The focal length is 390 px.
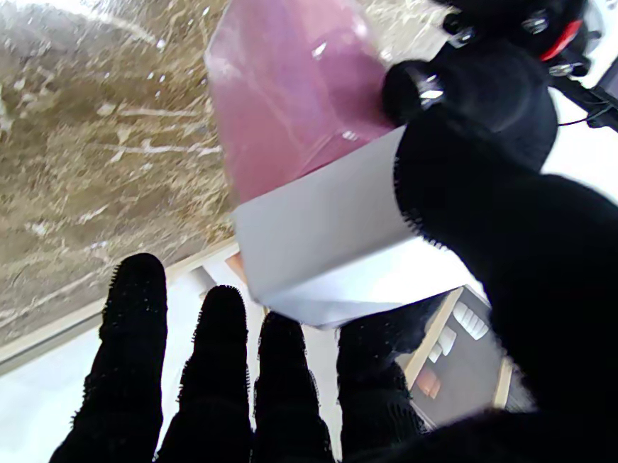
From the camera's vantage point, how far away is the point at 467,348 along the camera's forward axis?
3.199 ft

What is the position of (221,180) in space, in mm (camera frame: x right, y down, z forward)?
(-118, -69, 520)

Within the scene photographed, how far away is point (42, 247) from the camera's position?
362 millimetres

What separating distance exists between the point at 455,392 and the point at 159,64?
0.858 meters

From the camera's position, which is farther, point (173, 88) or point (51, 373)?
point (51, 373)

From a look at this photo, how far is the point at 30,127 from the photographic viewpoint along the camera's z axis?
10.30 inches

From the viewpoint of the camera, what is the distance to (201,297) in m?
0.721

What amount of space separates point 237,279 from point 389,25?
533 millimetres

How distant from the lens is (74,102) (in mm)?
274

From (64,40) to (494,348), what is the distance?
1.112 m

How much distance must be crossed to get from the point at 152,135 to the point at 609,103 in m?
0.857

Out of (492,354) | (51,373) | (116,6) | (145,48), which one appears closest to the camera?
(116,6)

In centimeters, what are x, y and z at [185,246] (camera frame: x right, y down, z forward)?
(-19.0, 2.3, 59.2)

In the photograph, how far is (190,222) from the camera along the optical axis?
545 millimetres

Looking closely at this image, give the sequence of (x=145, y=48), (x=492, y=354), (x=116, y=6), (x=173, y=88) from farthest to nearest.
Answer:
1. (x=492, y=354)
2. (x=173, y=88)
3. (x=145, y=48)
4. (x=116, y=6)

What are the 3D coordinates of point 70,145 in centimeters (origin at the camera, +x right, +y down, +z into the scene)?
(-18.7, -6.7, 29.9)

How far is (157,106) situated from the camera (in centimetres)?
33.6

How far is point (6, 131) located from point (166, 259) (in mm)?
342

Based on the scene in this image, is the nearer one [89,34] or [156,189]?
[89,34]

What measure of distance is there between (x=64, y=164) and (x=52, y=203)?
0.044 m

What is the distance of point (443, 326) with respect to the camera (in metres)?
0.987

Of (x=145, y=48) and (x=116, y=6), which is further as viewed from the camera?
(x=145, y=48)

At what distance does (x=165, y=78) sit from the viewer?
31.8 centimetres
